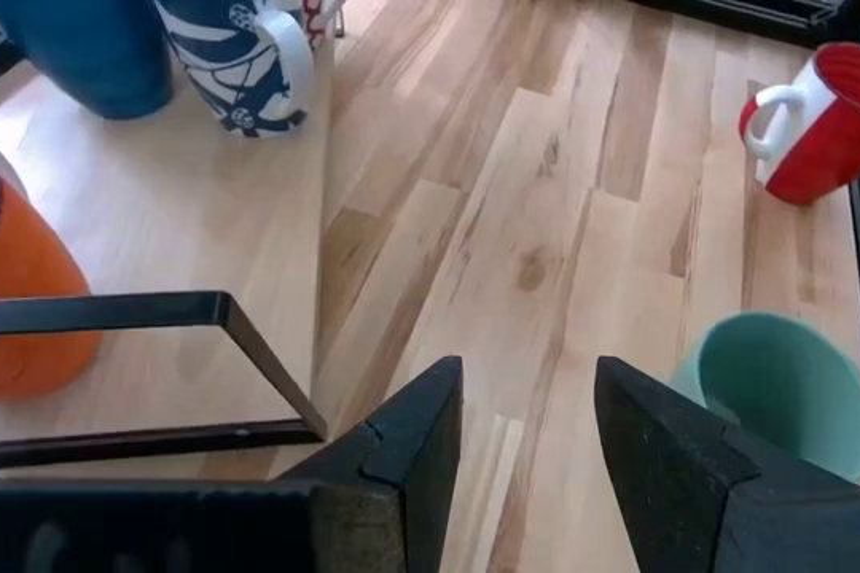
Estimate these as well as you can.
Prompt: Someone who gets it right says the red mug @ column 838, row 118 is on which side of the gripper in the camera view, left or right?
Response: right

Prompt: If paper is unrolled rightward across the image from beyond both, which of the orange mug @ column 27, row 363 or the handle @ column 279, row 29 vanishes under it first?
Response: the orange mug

Prompt: If the red mug @ column 838, row 118 rolls and bumps the handle, does the handle get pushed left or right as the camera sees it?
Response: left

Prompt: After rotating the frame by 180°, which direction from the green mug @ column 763, row 371, left or right, would you look to find the orange mug @ column 27, row 363?
Response: right

Prompt: If pixel size alone were used to judge real size, would that method underestimate or overestimate the orange mug @ column 27, row 363 relative to the red mug @ column 838, row 118?
Response: overestimate

Prompt: Does the red mug @ column 838, row 118 fail to be farther from the lens than the orange mug @ column 27, row 363?
Response: no

